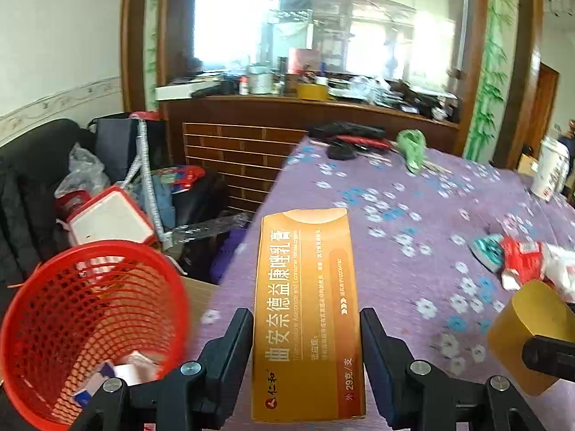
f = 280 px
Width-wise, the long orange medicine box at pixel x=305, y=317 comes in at 4.4 centimetres.
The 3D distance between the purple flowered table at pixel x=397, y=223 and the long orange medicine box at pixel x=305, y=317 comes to 31.1 centimetres.
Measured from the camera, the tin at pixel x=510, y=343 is 11.3 centimetres away.
